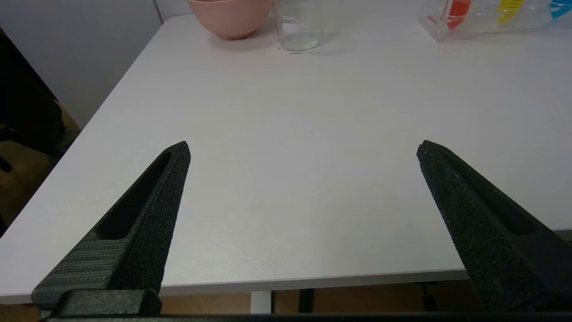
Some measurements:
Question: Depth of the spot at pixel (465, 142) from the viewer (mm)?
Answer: 280

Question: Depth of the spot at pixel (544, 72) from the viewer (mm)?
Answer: 345

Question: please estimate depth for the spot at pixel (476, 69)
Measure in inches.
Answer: 14.4

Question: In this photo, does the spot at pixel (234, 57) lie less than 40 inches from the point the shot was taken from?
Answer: Yes.

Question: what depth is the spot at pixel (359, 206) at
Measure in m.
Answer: 0.244

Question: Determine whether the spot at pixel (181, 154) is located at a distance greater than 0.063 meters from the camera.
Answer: Yes.

